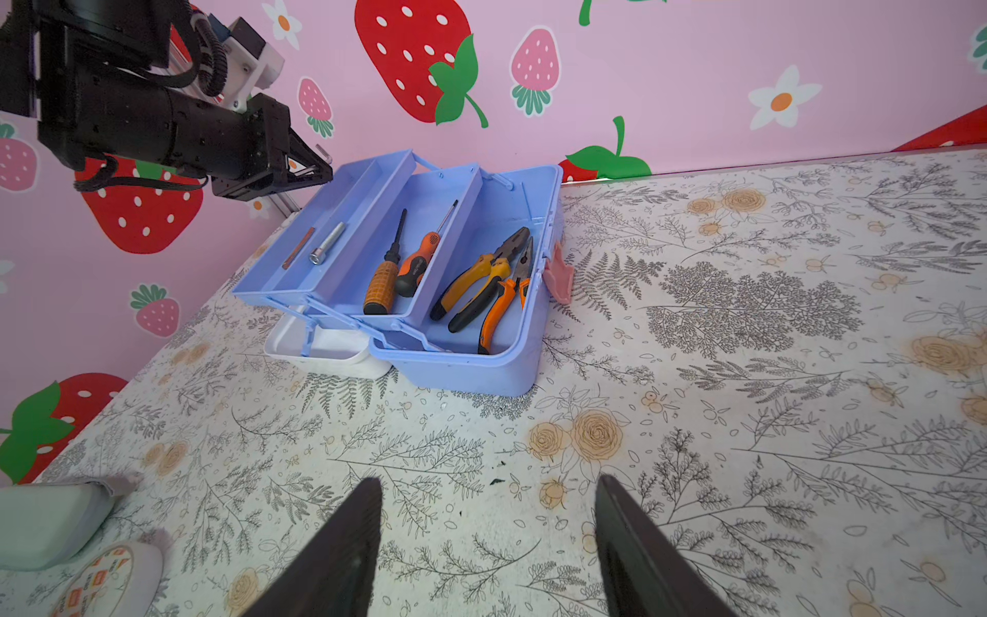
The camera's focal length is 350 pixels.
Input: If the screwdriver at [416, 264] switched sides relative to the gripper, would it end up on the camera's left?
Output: No
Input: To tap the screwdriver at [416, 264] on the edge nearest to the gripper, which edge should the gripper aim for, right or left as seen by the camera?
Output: Right
